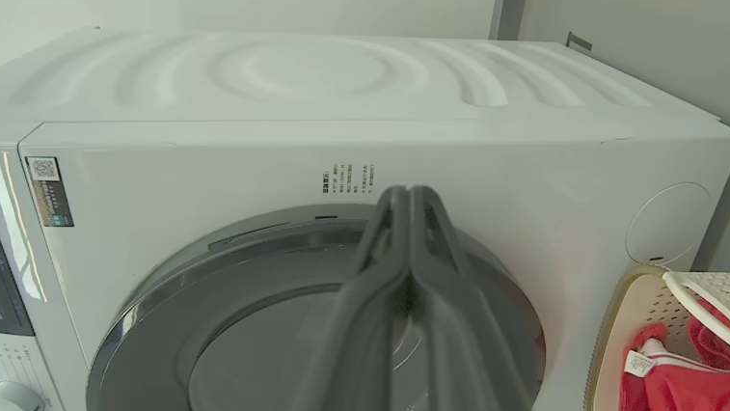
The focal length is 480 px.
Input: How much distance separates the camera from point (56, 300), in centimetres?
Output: 38.9 cm, roughly.
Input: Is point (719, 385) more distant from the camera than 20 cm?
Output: yep
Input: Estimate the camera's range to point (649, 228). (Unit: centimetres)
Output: I'd estimate 46.0 cm.
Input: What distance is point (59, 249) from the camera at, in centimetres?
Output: Roughly 36.2 cm from the viewpoint.
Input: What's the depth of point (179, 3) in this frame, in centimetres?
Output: Approximately 80.0 cm.
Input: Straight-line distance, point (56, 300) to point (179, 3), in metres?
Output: roughly 0.594 m
